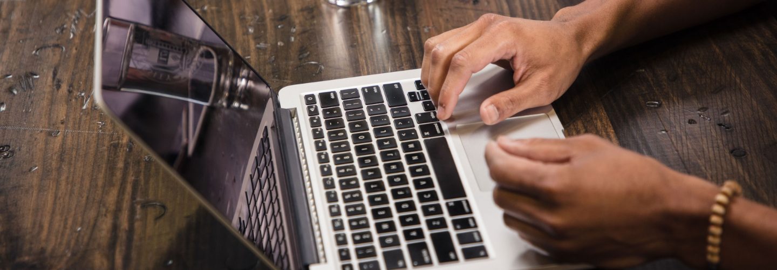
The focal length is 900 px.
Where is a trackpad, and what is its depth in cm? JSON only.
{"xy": [491, 132], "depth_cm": 77.7}
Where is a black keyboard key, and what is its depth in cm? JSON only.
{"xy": [445, 169], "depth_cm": 73.9}
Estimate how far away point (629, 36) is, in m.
0.85
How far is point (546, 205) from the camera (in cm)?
63.5
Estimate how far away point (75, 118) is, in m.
0.84
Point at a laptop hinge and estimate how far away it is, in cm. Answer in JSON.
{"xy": [300, 187], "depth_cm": 72.5}
